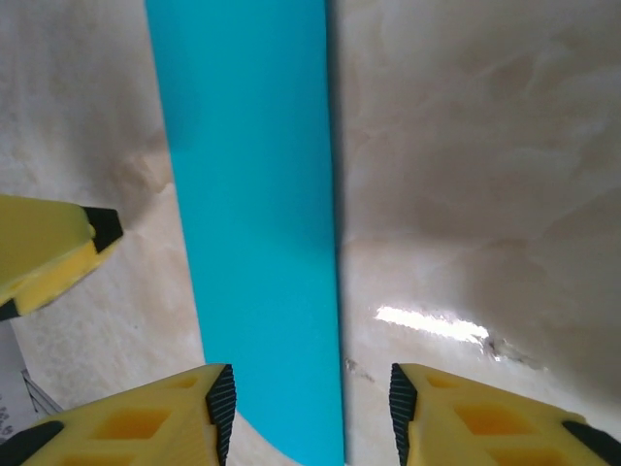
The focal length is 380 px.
**Question:** Give me the range from the camera to the layered teal sheet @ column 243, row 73. (Unit: metres) Roughly is fine.
**Answer:** 0.13 m, roughly.

**Question:** Relative to my gripper, is the layered teal sheet on the left or the right?
**Answer:** That's left.

